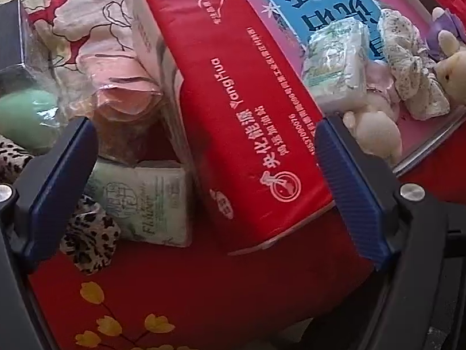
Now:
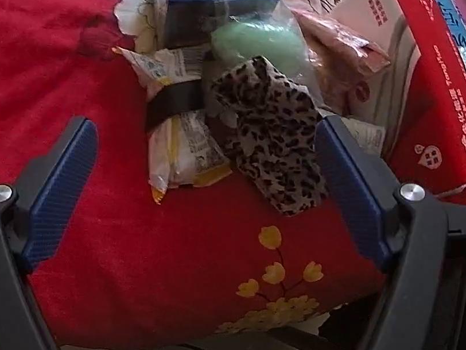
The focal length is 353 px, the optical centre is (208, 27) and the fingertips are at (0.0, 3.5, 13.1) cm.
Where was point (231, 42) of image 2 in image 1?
out of view
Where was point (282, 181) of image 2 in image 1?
[70, 241]
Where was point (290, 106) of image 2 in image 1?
[17, 177]
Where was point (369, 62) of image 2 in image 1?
[120, 105]
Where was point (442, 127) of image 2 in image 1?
[225, 168]
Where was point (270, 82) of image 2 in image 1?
out of view
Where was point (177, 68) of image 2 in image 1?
out of view
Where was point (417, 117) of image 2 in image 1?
[202, 155]
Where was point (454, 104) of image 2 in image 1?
[248, 131]
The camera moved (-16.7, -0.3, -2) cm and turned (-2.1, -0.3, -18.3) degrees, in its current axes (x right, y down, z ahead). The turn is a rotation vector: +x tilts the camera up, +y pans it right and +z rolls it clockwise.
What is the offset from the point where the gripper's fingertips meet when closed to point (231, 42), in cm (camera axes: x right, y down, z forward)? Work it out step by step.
Same point in image 1: out of view, so can't triangulate
Depth by eye ~ 21.5 cm
Right of the camera = (x - centre x) * depth / focal length = (231 - 208) * 21.5 / 353 = 1.4 cm
Down from the camera = (y - centre y) * depth / focal length = (42 - 27) * 21.5 / 353 = 0.9 cm
Offset = (right, down, depth) - fingertips = (1.4, 0.9, 21.5) - (0.0, 3.5, 13.1) = (1.4, -2.6, 8.4) cm
Between the fingers? no
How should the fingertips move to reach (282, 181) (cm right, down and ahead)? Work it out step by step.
Same point in image 1: (70, 241)
Lens distortion: too large to triangulate
Depth by eye ~ 20.1 cm
Right of the camera ~ 4.6 cm
Down from the camera ~ 9.5 cm
Offset = (right, down, depth) - fingertips = (4.6, 9.5, 20.1) - (0.0, 3.5, 13.1) = (4.6, 6.0, 7.0) cm
Between the fingers? no
